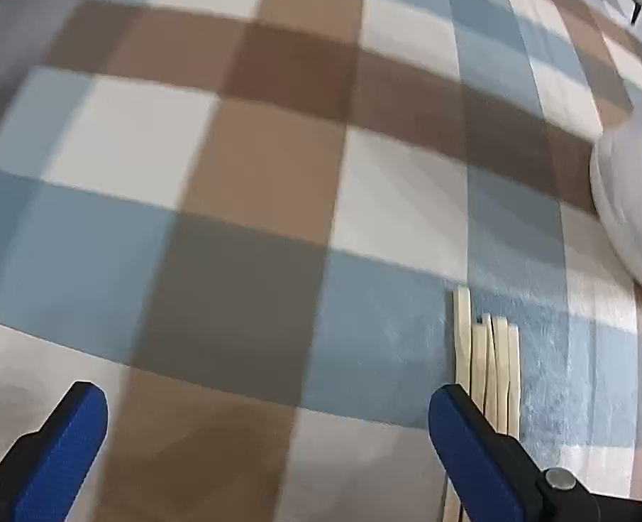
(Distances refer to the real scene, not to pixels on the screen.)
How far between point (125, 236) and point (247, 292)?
0.172ft

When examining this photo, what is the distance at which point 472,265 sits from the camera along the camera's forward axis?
18.8cm

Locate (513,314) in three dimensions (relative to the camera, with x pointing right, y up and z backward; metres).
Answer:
(0.088, -0.023, -0.184)

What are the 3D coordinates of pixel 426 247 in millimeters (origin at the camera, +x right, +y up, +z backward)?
(46, 6, -186)

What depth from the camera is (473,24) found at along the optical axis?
26.7 centimetres

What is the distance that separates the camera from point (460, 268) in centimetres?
18.6

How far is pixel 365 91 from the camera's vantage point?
213 mm

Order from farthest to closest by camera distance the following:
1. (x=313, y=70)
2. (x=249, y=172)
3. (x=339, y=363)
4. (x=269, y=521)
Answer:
(x=313, y=70)
(x=249, y=172)
(x=339, y=363)
(x=269, y=521)

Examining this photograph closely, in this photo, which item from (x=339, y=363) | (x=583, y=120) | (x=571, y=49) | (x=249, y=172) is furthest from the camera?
(x=571, y=49)

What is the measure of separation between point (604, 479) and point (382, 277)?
158 millimetres

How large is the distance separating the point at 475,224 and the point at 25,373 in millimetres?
201

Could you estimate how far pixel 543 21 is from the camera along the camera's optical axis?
304 mm

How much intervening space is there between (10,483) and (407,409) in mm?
135

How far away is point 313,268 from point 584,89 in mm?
273

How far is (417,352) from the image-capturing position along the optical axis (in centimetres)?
16.7

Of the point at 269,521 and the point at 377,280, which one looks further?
the point at 377,280

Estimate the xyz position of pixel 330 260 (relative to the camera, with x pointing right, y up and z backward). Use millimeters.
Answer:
(4, 0, -173)

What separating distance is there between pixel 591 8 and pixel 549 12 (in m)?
0.120

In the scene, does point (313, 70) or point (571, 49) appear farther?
point (571, 49)

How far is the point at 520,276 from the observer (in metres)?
0.193

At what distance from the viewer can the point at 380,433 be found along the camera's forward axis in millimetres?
152

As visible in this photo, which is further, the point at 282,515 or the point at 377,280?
the point at 377,280

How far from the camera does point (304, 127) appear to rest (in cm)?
19.5
